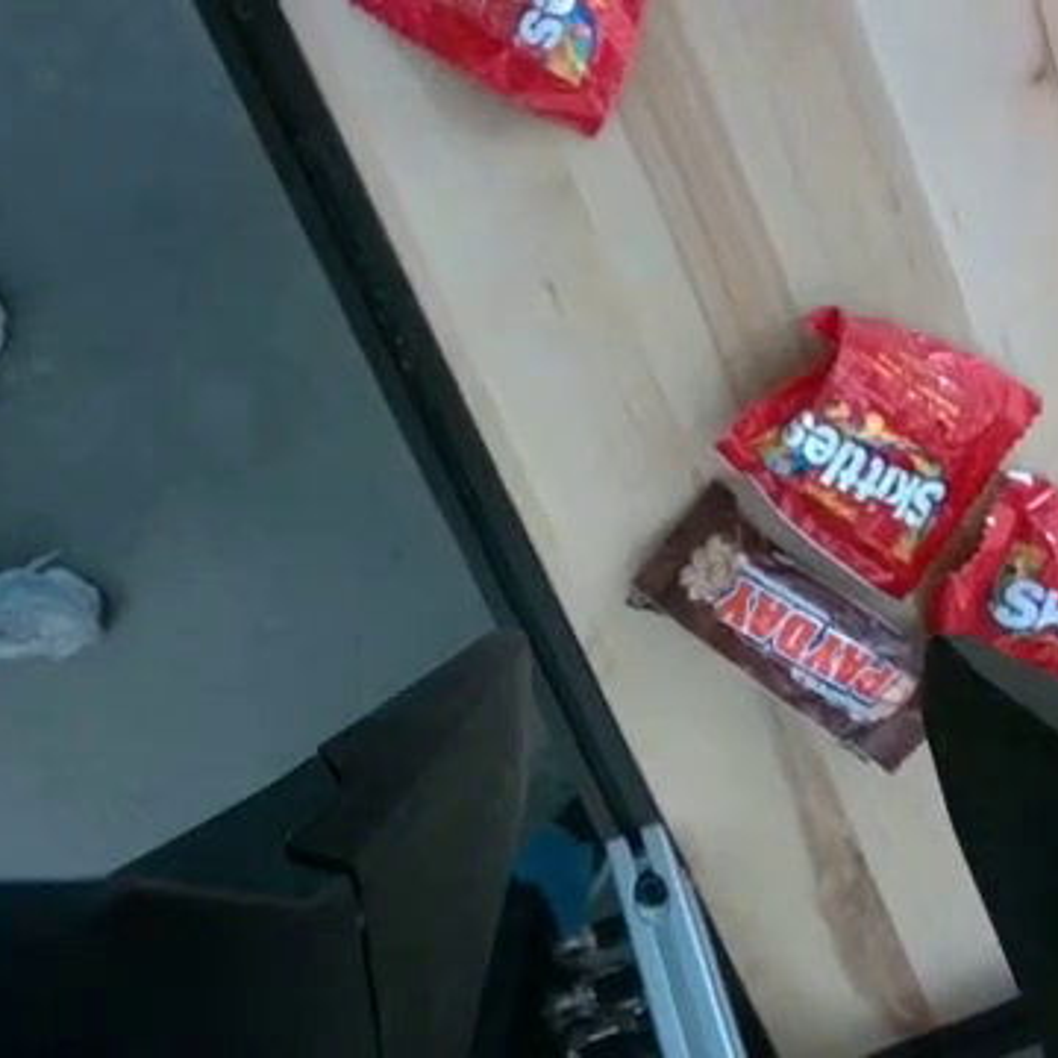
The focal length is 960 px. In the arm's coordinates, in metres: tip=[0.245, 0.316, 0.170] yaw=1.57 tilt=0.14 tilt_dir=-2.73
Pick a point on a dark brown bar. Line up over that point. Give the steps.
Dark brown bar: at (786, 624)
Where the gripper would land: (736, 460)
Gap right in the picture: about 0.014 m
Gap up in the picture: about -0.044 m
Picture right, in the arm's axes = (cos(yaw), sin(yaw)) = (cos(1.57), sin(1.57)) = (0.001, 1.000)
Picture up, in the arm's axes = (-sin(yaw), cos(yaw)) = (-1.000, 0.001)
Move = gap right * picture right + gap up * picture up = 0.014 * (0.001, 1.000) + (-0.044) * (-1.000, 0.001) = (0.044, 0.014) m
New position = tip + move = (0.245, 0.316) + (0.044, 0.014) = (0.289, 0.330) m
Distance to move = sqrt(0.044^2 + 0.014^2) = 0.046 m
Lined up to begin with (within 0.02 m)? 0.046 >= 0.02, so no
